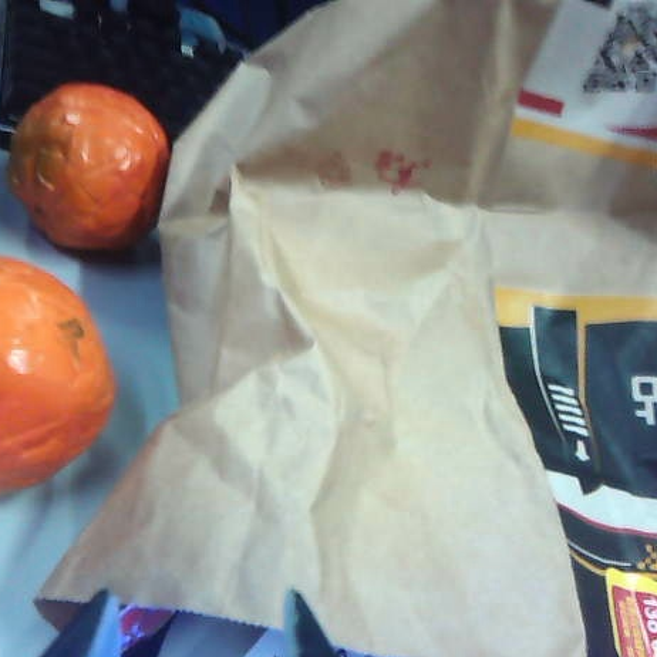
Operator: Tell me how to nudge the arm so it's aiming right at the black keyboard at pixel column 80, row 51.
Robot: 10.4 cm left, then 4.3 cm up.
Operator: Report the distance the black keyboard at pixel column 80, row 51 lies ahead of the fingertips along the gripper's heading.
Robot: Approx. 36.1 cm.
